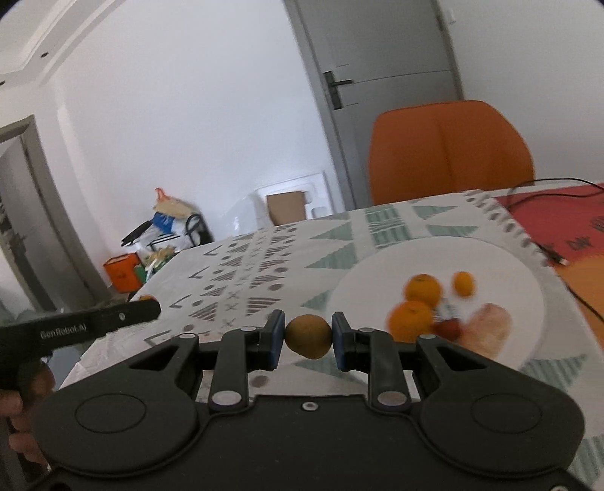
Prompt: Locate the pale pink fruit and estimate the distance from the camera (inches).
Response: [490, 326], 7.8 inches

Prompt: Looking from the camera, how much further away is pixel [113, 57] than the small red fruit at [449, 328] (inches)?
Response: 45.7

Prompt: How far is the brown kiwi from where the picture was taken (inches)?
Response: 4.6

